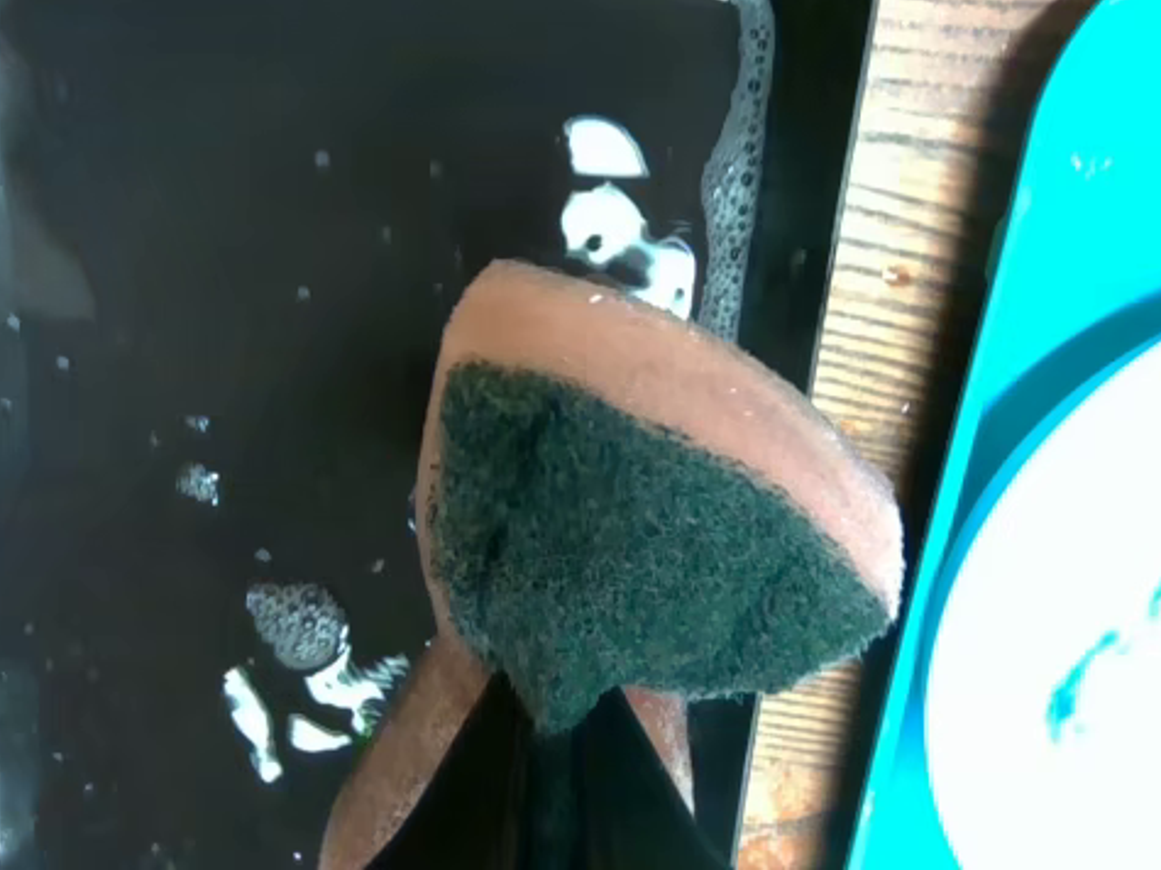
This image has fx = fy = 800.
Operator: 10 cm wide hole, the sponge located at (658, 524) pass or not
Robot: yes
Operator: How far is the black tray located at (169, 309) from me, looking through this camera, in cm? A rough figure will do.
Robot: I'd say 17 cm.
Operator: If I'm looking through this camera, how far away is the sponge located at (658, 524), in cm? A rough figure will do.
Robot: About 8 cm from the camera.
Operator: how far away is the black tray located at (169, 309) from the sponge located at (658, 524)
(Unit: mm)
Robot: I'd say 135 mm.
